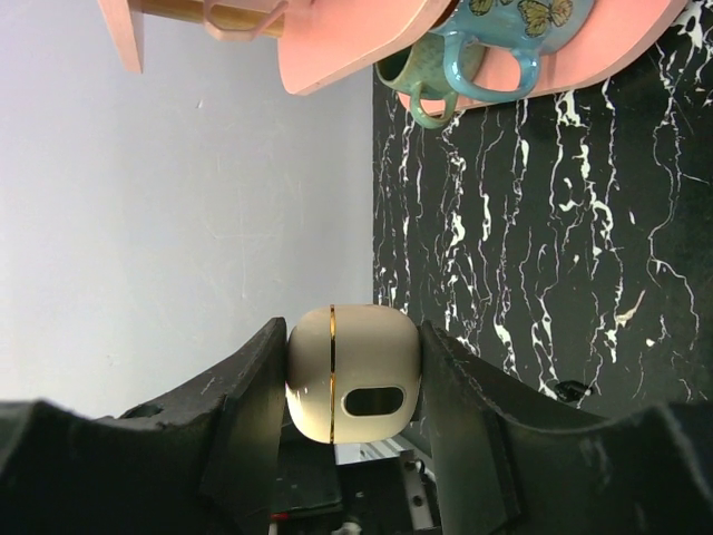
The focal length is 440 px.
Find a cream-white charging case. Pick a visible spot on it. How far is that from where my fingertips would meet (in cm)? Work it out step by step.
Where the fingertips would meet: pixel (355, 329), depth ≈ 14.9 cm
Cream-white charging case: pixel (352, 353), depth ≈ 13.4 cm
Ahead = object depth - fingertip depth = 13.4 - 14.9 = -1.5 cm
Right of the fingertips ≈ -0.1 cm
Down from the fingertips ≈ 0.6 cm
Total distance = √(ahead² + right² + down²) = √((-1.5)² + (-0.1)² + 0.6²) = 1.6 cm
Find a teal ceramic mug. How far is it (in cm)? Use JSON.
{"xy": [412, 71], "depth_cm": 41.6}
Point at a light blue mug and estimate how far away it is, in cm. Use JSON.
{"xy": [533, 28], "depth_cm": 32.0}
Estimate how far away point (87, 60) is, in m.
0.60
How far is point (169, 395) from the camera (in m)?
0.09
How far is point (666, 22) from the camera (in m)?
0.29
